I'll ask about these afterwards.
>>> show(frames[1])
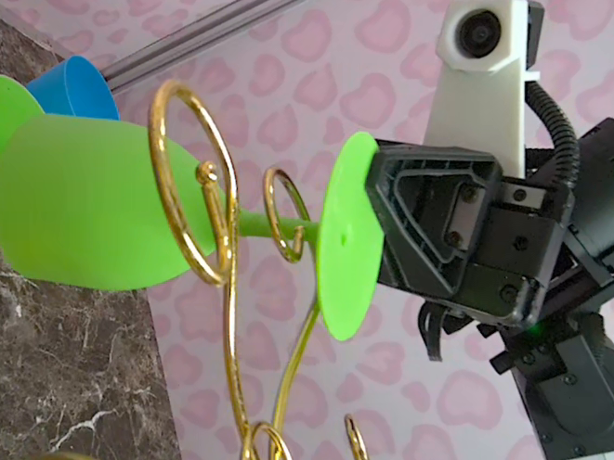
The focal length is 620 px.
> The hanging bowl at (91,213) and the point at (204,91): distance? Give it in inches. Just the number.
28.9
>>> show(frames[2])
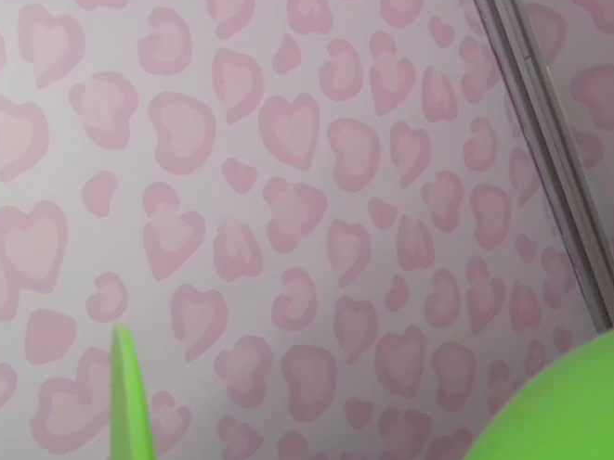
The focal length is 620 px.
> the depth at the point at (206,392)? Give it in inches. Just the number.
22.4
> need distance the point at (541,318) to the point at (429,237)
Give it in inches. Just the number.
8.0
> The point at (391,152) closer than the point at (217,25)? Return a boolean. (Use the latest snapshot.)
false
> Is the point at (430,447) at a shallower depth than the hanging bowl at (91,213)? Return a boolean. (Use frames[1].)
false
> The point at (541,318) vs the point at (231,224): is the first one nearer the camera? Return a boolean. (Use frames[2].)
false
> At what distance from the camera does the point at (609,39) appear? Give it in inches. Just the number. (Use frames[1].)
33.3
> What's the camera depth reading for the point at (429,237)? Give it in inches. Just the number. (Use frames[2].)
29.0
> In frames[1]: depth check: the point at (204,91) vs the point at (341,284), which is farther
point at (204,91)
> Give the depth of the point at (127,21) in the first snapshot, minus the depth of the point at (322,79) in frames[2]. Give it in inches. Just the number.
8.3
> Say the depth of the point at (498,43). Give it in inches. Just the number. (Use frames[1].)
12.6
